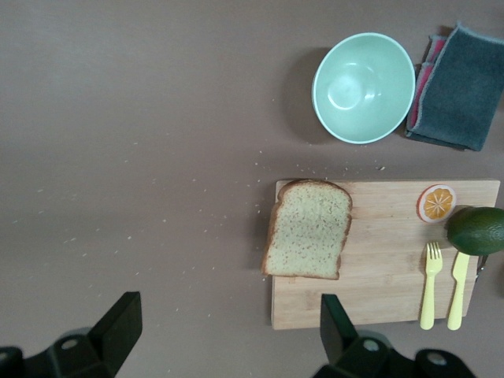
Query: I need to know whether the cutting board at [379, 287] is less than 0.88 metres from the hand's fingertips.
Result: yes
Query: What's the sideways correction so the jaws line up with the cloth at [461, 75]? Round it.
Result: right 0.28 metres
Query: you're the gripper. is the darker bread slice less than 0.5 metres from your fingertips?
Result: yes
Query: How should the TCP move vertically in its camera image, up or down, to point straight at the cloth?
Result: up
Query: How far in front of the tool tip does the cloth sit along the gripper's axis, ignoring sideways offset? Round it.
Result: 0.24 metres
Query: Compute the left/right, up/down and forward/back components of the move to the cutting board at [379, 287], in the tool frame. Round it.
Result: right 0.21 metres, down 0.13 metres, forward 0.29 metres
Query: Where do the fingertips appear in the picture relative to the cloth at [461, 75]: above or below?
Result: below
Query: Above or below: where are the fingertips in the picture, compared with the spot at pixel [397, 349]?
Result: above
